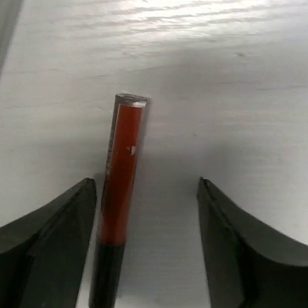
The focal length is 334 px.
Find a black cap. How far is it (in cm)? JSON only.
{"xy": [108, 277], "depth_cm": 15.4}
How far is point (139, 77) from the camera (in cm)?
13.6
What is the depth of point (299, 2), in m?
0.12
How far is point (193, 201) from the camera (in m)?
0.15
